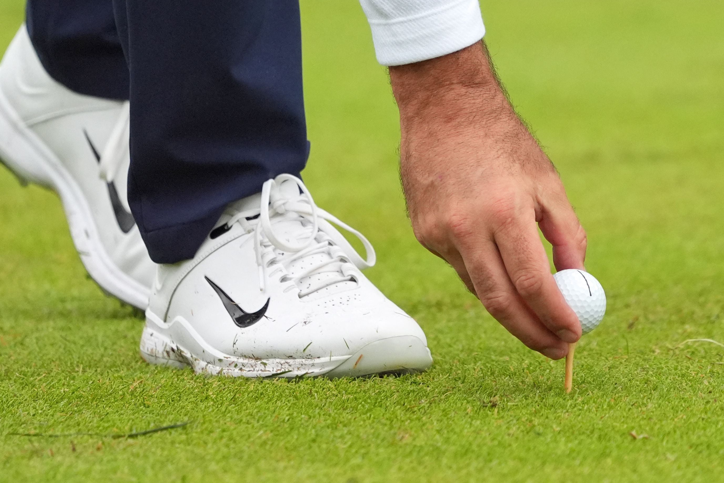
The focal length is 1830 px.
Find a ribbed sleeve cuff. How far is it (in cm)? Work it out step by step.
Pixel: (429, 33)
Edge pixels: (374, 48), (481, 17)
Size in pixels = √((481 − 374)² + (48 − 17)²) = 111 px
Actual size ≈ 7.2 cm
Distance = focal length × actual size ÷ size in pixels = 1830 × 7.2 ÷ 111 = 118.7 cm
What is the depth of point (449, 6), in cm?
117.8
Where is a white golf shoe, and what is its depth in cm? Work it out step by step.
Pixel: (279, 298)
Edge pixels: (155, 285), (418, 324)
Size in pixels = √((418 − 155)² + (324 − 285)²) = 266 px
Actual size ≈ 20.3 cm
Distance = focal length × actual size ÷ size in pixels = 1830 × 20.3 ÷ 266 = 139.7 cm
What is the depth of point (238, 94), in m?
1.385
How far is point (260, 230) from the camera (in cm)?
140.6
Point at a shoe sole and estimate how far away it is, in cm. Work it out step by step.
Pixel: (290, 369)
Edge pixels: (140, 352), (431, 362)
Size in pixels = √((431 − 140)² + (362 − 352)²) = 291 px
Actual size ≈ 21.3 cm
Distance = focal length × actual size ÷ size in pixels = 1830 × 21.3 ÷ 291 = 133.9 cm
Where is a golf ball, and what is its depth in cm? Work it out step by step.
Pixel: (582, 297)
Edge pixels: (567, 270), (598, 324)
Size in pixels = √((598 − 567)² + (324 − 270)²) = 62 px
Actual size ≈ 4.2 cm
Distance = focal length × actual size ÷ size in pixels = 1830 × 4.2 ÷ 62 = 124.0 cm
